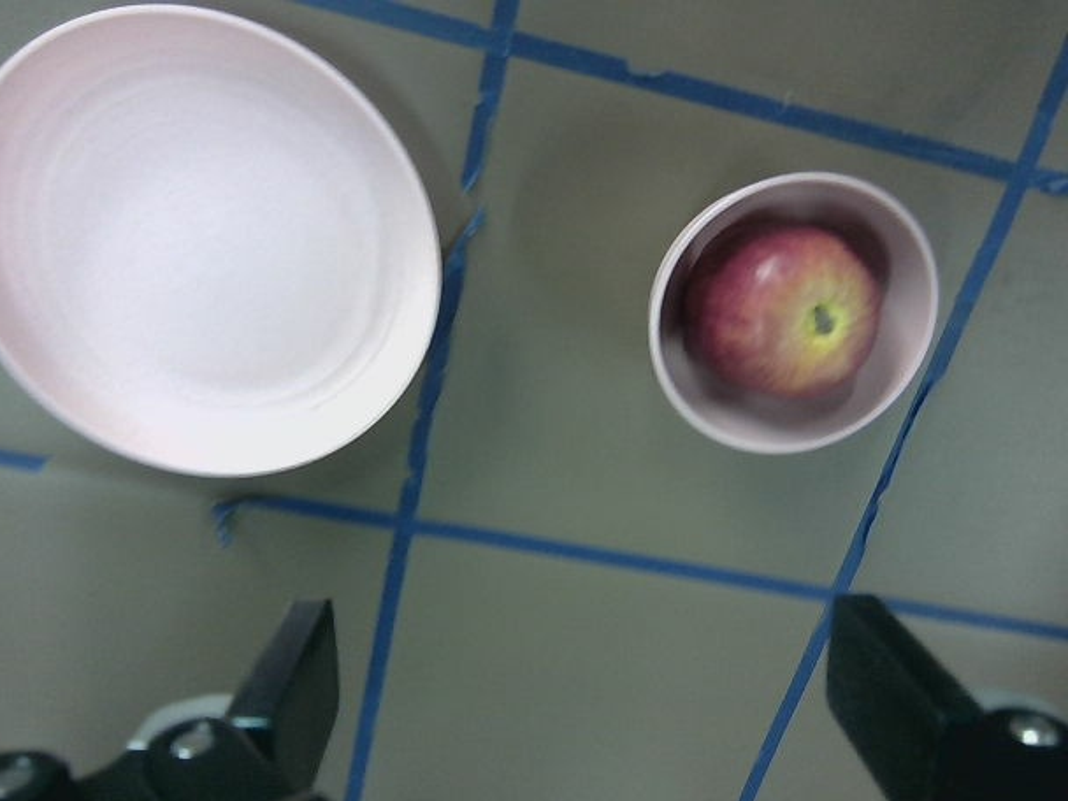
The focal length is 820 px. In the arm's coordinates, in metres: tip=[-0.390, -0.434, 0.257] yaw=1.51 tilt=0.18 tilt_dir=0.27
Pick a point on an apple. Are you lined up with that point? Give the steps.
Apple: at (784, 299)
Where the gripper would land: (524, 313)
Gap right in the image ≈ 0.100 m
Gap up in the image ≈ 0.018 m
Image right, in the arm's axes = (cos(yaw), sin(yaw)) = (cos(1.51), sin(1.51)) = (0.061, 0.998)
Image up, in the arm's axes = (-sin(yaw), cos(yaw)) = (-0.998, 0.061)
Move = gap right × image right + gap up × image up = 0.100 × (0.061, 0.998) + 0.018 × (-0.998, 0.061) = (-0.012, 0.101) m
Goal = tip + move = (-0.390, -0.434) + (-0.012, 0.101) = (-0.402, -0.333) m
Distance to move = √((-0.012)² + 0.101²) = 0.102 m
Lined up (within 0.02 m)? 0.102 ≥ 0.02, so no
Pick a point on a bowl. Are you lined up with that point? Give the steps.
Bowl: at (754, 422)
Where the gripper would land: (524, 313)
Gap right in the image ≈ 0.099 m
Gap up in the image ≈ -0.041 m
Image right, in the arm's axes = (cos(yaw), sin(yaw)) = (cos(1.51), sin(1.51)) = (0.061, 0.998)
Image up, in the arm's axes = (-sin(yaw), cos(yaw)) = (-0.998, 0.061)
Move = gap right × image right + gap up × image up = 0.099 × (0.061, 0.998) + (-0.041) × (-0.998, 0.061) = (0.047, 0.096) m
Goal = tip + move = (-0.390, -0.434) + (0.047, 0.096) = (-0.343, -0.338) m
Distance to move = √(0.047² + 0.096²) = 0.107 m
Lined up (within 0.02 m)? 0.107 ≥ 0.02, so no
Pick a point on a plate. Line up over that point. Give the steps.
Plate: at (195, 241)
Where the gripper would land: (524, 313)
Gap right in the image ≈ -0.144 m
Gap up in the image ≈ 0.038 m
Image right, in the arm's axes = (cos(yaw), sin(yaw)) = (cos(1.51), sin(1.51)) = (0.061, 0.998)
Image up, in the arm's axes = (-sin(yaw), cos(yaw)) = (-0.998, 0.061)
Move = gap right × image right + gap up × image up = -0.144 × (0.061, 0.998) + 0.038 × (-0.998, 0.061) = (-0.047, -0.141) m
Goal = tip + move = (-0.390, -0.434) + (-0.047, -0.141) = (-0.437, -0.575) m
Distance to move = √((-0.047)² + (-0.141)²) = 0.149 m
Already lined up (within 0.02 m)? 0.149 ≥ 0.02, so no
